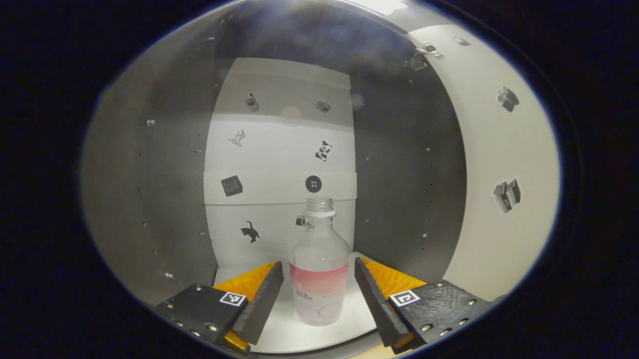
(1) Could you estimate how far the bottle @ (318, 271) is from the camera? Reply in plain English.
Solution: About 11.6 cm from the camera.
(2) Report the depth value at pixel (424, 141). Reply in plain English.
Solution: Somewhere near 22.3 cm.
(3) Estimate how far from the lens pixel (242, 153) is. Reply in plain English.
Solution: Depth: 29.6 cm.
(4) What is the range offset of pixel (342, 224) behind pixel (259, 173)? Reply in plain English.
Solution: Around 7.9 cm deeper.
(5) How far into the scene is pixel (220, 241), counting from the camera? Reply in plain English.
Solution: It's 26.9 cm away.
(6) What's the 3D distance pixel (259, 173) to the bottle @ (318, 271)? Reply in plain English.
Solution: It's about 24.8 cm.
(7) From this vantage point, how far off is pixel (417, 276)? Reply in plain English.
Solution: Somewhere near 20.9 cm.
